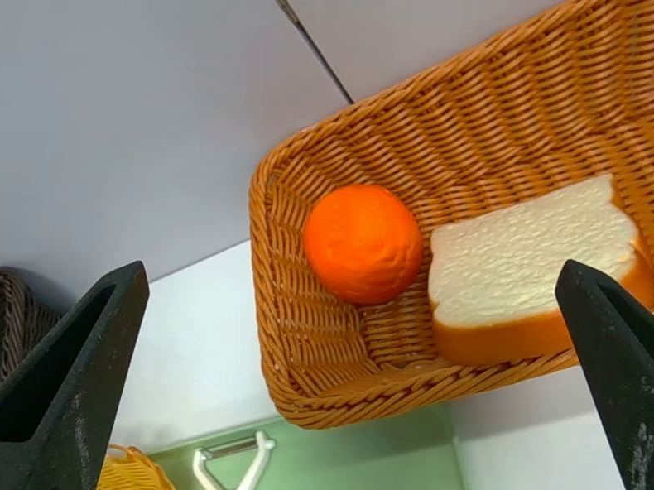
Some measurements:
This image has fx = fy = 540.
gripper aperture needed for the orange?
6.8 centimeters
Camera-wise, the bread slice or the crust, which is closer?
the crust
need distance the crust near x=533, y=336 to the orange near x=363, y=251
11.6 centimeters
